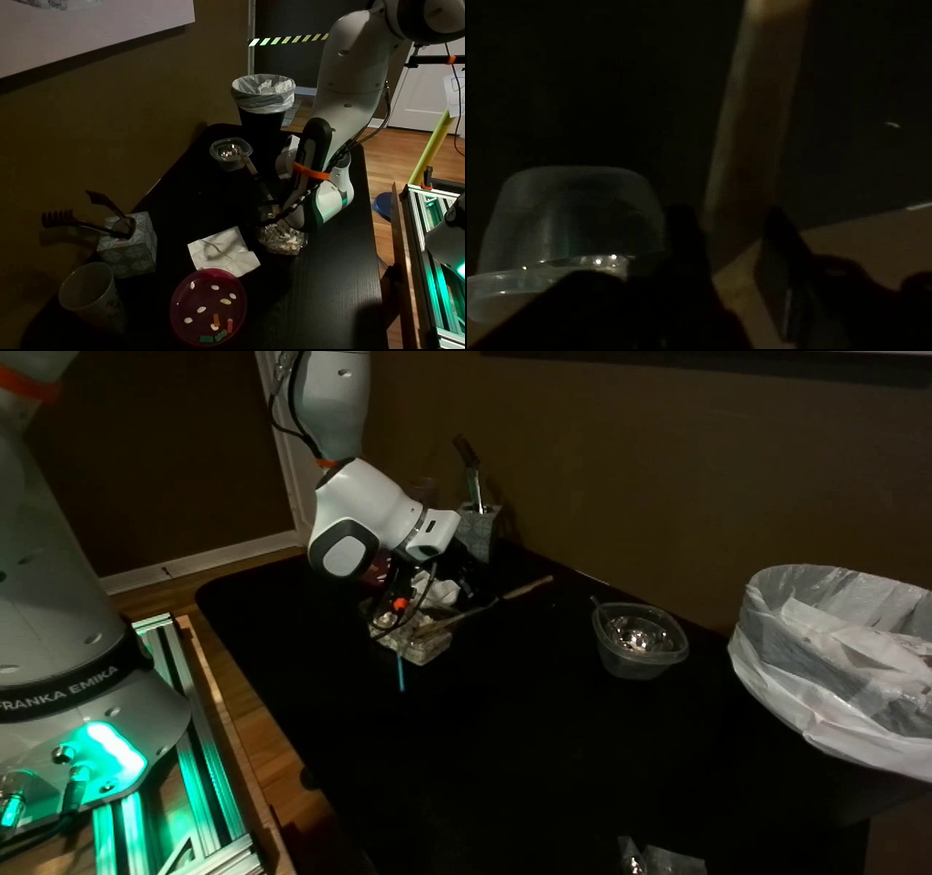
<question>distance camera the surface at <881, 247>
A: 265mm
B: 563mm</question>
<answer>B: 563mm</answer>
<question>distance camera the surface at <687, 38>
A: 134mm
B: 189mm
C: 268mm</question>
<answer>C: 268mm</answer>
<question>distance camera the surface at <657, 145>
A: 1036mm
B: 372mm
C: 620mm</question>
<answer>B: 372mm</answer>
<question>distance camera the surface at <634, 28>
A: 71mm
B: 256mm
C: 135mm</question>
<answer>B: 256mm</answer>
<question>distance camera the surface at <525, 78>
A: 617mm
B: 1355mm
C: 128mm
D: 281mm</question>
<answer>D: 281mm</answer>
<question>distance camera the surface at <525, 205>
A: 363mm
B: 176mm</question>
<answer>A: 363mm</answer>
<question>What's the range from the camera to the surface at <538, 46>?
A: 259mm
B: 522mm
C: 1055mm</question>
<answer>A: 259mm</answer>
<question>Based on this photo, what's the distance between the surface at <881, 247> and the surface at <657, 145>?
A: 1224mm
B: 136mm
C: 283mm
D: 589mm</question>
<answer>C: 283mm</answer>
